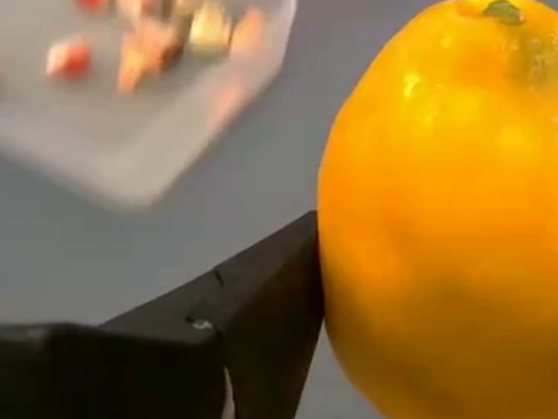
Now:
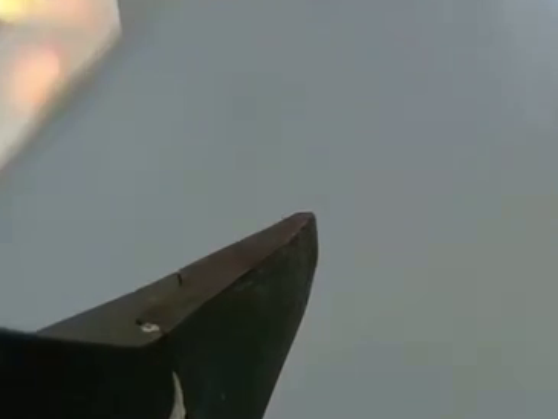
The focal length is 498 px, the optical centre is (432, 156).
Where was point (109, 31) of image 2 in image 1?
[276, 66]
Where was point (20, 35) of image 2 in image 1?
[231, 66]
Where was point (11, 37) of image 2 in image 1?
[226, 66]
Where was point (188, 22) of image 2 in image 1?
[335, 65]
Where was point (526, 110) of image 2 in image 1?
out of view
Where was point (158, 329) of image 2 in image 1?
on the gripper
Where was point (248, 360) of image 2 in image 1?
on the gripper
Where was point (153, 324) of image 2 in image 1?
on the gripper
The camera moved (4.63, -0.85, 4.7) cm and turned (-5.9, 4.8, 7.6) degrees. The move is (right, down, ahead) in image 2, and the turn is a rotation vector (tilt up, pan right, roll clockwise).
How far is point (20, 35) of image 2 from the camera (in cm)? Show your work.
Same point in image 1: (231, 66)
Lens distortion: too large to triangulate
Depth by eye ≈ 24.5 cm
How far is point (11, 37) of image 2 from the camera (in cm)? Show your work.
Same point in image 1: (226, 66)
Lens distortion: too large to triangulate
Depth by eye ≈ 24.0 cm
